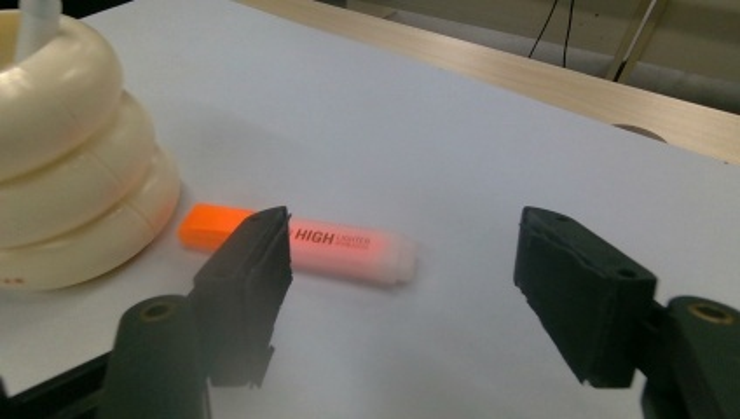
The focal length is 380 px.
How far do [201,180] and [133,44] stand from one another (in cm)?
23.7

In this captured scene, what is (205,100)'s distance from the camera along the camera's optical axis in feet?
0.973

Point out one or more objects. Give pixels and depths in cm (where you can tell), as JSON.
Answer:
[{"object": "holder", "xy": [67, 157], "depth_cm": 15.0}, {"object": "highlighter", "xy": [297, 243]}]

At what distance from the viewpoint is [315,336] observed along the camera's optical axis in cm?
16.4

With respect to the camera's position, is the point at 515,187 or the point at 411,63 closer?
the point at 515,187

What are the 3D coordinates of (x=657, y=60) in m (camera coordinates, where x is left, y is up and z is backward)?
(-0.868, 0.449, -1.136)

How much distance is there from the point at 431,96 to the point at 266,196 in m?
0.148

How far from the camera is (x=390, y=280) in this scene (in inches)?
6.86

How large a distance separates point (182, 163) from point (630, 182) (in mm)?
276

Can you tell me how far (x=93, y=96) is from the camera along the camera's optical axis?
5.87 inches

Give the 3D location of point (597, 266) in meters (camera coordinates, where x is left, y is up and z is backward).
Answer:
(-0.042, -0.011, -0.070)

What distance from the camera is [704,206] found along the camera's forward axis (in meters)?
0.205

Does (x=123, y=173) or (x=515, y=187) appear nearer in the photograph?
(x=123, y=173)

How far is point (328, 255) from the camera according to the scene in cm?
17.7

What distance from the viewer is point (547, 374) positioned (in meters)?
0.150

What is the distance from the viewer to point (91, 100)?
5.85 inches

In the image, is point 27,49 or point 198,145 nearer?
point 27,49

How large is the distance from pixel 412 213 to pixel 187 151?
0.158 metres
